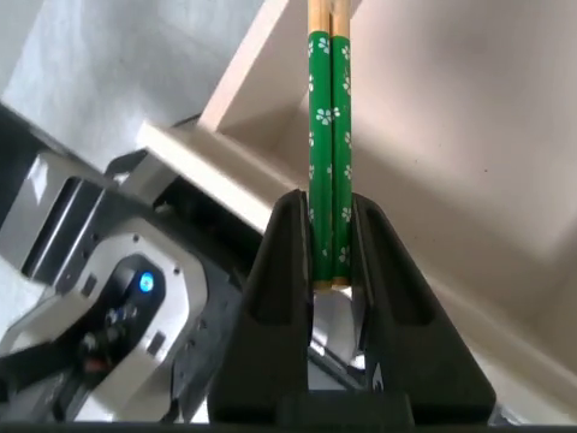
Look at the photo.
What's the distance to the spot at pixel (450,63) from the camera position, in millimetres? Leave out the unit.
395
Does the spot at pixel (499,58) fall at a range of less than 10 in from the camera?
no
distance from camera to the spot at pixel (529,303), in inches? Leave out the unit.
14.9
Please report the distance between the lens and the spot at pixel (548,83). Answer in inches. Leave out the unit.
14.5
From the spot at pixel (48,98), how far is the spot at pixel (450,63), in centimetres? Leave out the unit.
105.8
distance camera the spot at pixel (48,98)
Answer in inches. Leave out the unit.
41.7
